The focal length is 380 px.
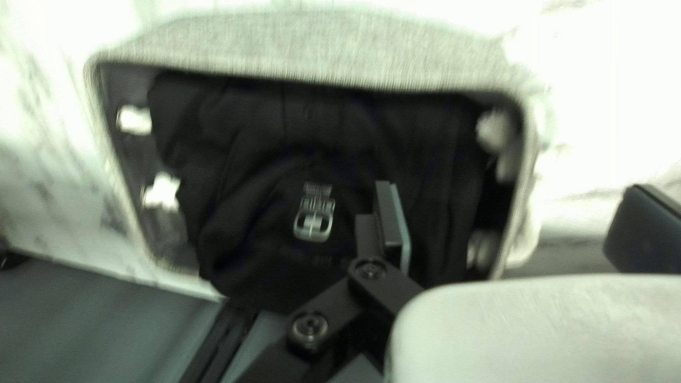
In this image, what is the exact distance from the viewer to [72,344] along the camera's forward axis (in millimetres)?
546

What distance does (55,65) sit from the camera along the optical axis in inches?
16.67

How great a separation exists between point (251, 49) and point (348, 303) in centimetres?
21.2

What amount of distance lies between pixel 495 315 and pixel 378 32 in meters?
0.254

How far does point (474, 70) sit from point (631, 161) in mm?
171

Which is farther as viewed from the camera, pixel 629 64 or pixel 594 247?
pixel 594 247

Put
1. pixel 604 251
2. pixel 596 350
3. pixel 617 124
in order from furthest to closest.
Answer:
pixel 617 124, pixel 604 251, pixel 596 350

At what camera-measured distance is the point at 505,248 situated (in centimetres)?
28.7

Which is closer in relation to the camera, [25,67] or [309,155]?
[309,155]

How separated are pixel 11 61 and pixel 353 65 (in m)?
0.439

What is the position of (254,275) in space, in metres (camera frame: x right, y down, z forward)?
(-0.079, 0.068, 0.347)

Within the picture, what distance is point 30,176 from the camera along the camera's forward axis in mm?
541

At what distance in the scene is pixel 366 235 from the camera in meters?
0.122

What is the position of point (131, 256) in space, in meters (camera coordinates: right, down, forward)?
(-0.317, 0.084, 0.575)

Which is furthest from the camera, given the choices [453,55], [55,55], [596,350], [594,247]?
[55,55]

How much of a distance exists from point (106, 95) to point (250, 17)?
0.129m

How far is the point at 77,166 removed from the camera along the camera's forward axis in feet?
1.645

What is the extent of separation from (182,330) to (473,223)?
445 mm

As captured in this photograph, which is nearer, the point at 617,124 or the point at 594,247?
the point at 617,124

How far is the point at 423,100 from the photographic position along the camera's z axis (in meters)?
0.269

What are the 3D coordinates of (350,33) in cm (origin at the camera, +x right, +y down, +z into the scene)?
(0.6, -12.1, 27.7)

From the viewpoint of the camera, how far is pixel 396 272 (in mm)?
100

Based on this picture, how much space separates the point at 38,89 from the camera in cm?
44.9
